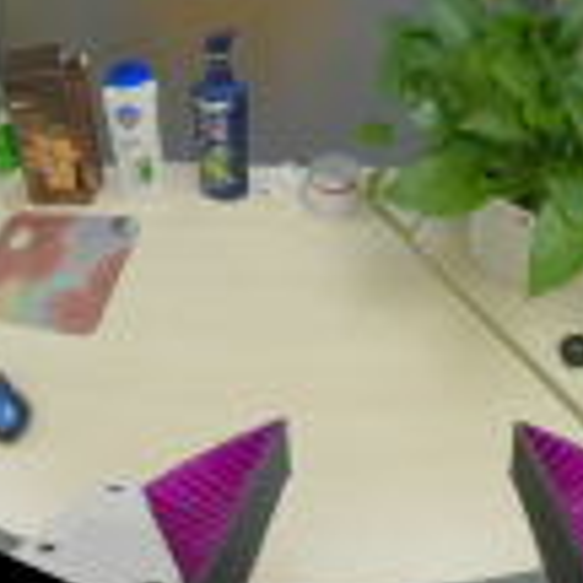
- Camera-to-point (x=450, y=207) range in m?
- 0.401 m
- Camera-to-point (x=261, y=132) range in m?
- 0.806 m
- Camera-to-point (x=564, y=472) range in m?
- 0.109 m
